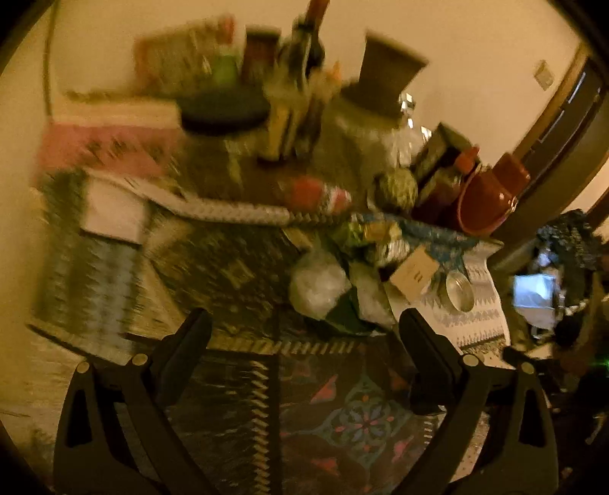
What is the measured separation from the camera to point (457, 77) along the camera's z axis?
1.165ft

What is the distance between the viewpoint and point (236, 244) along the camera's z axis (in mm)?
264

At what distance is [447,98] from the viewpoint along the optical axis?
0.411m

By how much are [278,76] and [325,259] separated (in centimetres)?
23.6

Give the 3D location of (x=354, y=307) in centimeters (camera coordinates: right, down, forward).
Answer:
(4.6, 5.8, 21.1)

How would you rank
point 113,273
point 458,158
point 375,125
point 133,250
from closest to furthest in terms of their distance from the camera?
1. point 113,273
2. point 133,250
3. point 375,125
4. point 458,158

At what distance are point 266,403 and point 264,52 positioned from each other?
44.9 centimetres

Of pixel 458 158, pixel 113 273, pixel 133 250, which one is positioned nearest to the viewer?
pixel 113 273

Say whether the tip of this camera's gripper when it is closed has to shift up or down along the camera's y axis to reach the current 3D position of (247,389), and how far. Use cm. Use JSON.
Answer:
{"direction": "down", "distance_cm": 10.0}

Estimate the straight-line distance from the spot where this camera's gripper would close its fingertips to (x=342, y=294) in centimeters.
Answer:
8.2

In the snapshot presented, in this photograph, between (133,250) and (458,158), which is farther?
(458,158)

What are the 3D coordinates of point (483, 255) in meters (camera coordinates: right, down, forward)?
(0.351, 0.021, 0.363)

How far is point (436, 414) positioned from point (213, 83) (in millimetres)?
575

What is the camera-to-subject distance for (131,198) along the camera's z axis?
7.49 inches

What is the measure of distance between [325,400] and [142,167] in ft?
1.055

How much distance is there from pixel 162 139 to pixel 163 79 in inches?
9.44

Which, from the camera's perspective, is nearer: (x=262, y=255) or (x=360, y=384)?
(x=360, y=384)

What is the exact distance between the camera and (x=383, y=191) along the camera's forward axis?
0.340 m

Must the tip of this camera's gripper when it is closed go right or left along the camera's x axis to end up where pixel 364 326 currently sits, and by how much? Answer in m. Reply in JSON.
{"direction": "right", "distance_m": 0.057}

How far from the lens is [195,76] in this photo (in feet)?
1.040

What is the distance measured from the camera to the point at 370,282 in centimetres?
25.8

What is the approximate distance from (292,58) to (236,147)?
0.452 feet

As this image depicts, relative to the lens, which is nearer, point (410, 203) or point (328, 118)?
point (328, 118)

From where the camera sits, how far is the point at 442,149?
0.321m

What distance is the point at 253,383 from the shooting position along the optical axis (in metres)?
0.188

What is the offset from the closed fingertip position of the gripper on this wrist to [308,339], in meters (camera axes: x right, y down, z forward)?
(0.004, 0.063, 0.098)

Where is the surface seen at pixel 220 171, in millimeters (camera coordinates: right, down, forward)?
(-96, -83, 241)
